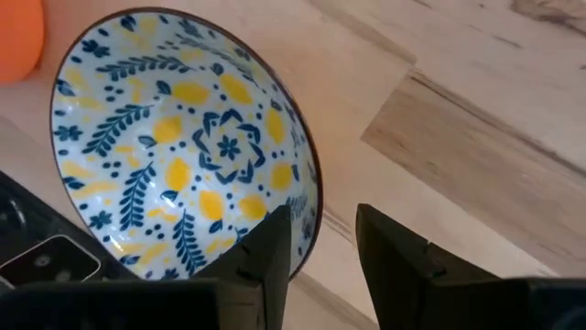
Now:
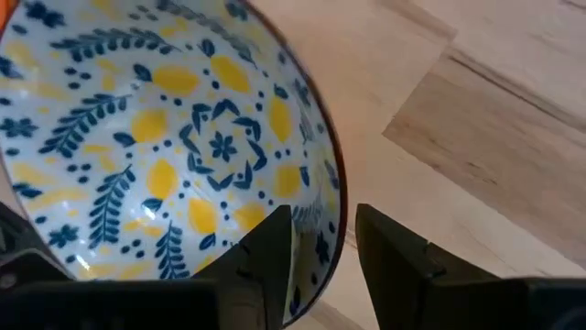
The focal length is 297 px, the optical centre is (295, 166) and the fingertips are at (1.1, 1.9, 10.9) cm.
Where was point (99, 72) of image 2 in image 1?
[130, 88]
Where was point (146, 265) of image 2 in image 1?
[165, 245]
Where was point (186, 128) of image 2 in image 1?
[198, 132]
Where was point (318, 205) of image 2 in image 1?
[304, 196]
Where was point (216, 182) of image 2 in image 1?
[223, 177]
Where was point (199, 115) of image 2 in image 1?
[209, 122]
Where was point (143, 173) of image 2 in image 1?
[162, 169]
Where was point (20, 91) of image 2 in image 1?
[71, 104]
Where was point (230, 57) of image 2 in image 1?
[236, 76]
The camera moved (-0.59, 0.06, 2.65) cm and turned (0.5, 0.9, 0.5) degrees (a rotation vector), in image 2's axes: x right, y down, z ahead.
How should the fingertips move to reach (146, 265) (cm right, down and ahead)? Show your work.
In image 1: (165, 245)
Lens distortion: small
Without the rotation = (165, 245) rotated by (-0.5, -0.9, -0.5) degrees = (160, 250)
Disparity in y = 250 - 265 = -15 px
Pixels from centre = 250 - 166 = 84 px
Depth = (focal length * move down - pixels from centre * move ahead) / disparity = (297 * 0.06 - 84 * 2.65) / (-15) = (17.82 - 222.6) / (-15) = -204.78 / (-15) = 13.7 cm
Right of the camera = (x - centre x) * depth / focal length = (146 - 295) * 13.7 / 297 = -6.9 cm
Down from the camera = (y - centre y) * depth / focal length = (265 - 166) * 13.7 / 297 = 4.6 cm
From the fingertips = (right, down, depth) - fingertips = (-6.9, 4.6, 13.7) - (1.1, 1.9, 10.9) = (-8.0, 2.7, 2.8) cm
Between the fingers? no
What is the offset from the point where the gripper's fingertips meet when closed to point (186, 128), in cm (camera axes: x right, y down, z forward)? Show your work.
In image 1: (198, 132)
Lens distortion: small
Without the rotation = (198, 132) rotated by (-0.5, -0.9, -0.5) degrees = (193, 135)
Disparity in x = 193 - 186 = 7 px, too small to triangulate
Depth: about 13.8 cm
Right of the camera = (x - centre x) * depth / focal length = (186 - 295) * 13.8 / 297 = -5.1 cm
Down from the camera = (y - centre y) * depth / focal length = (128 - 166) * 13.8 / 297 = -1.8 cm
From the fingertips = (right, down, depth) - fingertips = (-5.1, -1.8, 13.8) - (1.1, 1.9, 10.9) = (-6.2, -3.7, 2.9) cm
Between the fingers? no
